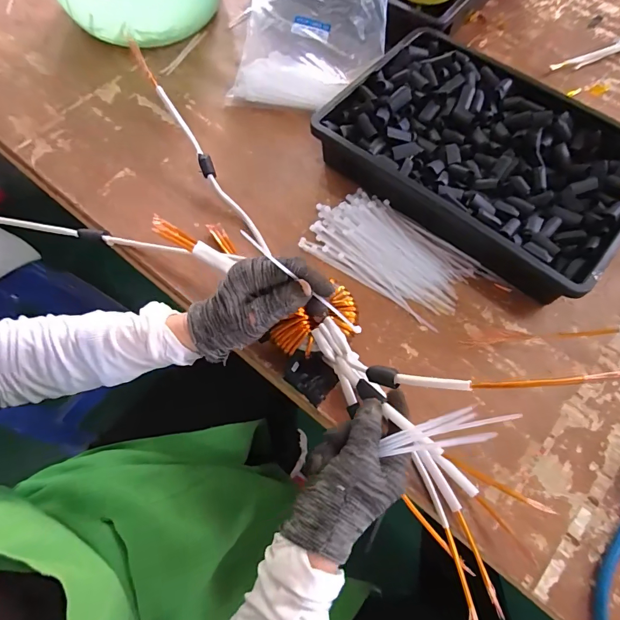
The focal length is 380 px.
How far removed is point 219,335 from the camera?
1.113 ft

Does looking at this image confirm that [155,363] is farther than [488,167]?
No

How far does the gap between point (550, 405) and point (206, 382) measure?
0.85 metres

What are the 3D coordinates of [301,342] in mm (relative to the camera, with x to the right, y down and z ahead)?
(-8, 35, 383)

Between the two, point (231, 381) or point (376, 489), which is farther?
point (231, 381)

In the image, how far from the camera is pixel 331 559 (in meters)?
0.26

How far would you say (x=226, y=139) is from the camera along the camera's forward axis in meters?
0.57

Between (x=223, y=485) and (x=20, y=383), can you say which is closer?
(x=20, y=383)

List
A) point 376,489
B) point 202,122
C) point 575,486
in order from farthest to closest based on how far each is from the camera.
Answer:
point 202,122 → point 575,486 → point 376,489

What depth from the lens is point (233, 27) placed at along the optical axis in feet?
2.16

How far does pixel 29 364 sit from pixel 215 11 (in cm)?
61.7

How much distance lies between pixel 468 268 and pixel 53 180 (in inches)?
21.64

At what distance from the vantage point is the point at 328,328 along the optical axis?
0.38 m

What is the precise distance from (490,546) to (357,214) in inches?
15.09

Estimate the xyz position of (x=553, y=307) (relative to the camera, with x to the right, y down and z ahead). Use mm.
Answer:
(285, -1, 433)

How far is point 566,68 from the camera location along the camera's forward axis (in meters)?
0.59

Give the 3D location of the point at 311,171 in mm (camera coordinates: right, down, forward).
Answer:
(3, -188, 542)

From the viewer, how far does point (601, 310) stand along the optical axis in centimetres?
42.8

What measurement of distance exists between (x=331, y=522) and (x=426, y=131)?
18.11 inches

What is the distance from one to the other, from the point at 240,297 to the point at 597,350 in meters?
0.39

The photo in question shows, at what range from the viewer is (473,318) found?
428mm

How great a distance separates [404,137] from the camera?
1.557 feet

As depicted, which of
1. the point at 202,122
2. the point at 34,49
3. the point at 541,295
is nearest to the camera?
the point at 541,295
